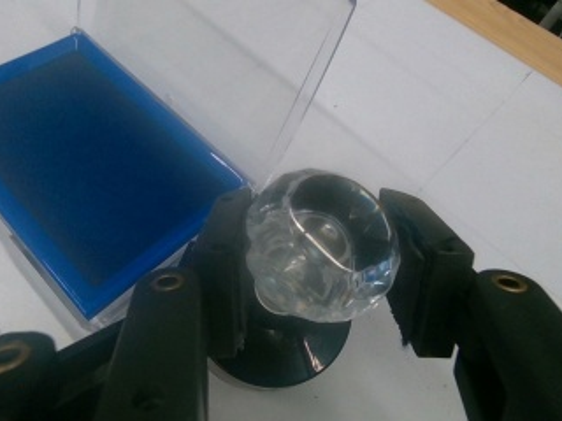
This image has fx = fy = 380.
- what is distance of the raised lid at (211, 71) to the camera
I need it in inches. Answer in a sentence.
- The raised lid at (211, 71) is at a depth of 8.8 in.
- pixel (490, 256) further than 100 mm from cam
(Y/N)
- Y
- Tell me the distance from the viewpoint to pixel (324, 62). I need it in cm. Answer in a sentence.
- Pixel (324, 62) sits 24.2 cm from the camera.
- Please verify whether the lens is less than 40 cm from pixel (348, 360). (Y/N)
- Y
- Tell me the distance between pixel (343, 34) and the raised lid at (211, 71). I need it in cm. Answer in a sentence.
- The actual distance between pixel (343, 34) and the raised lid at (211, 71) is close to 9.7 cm.
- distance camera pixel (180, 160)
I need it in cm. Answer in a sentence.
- The range from the camera to pixel (180, 160) is 17.3 cm.
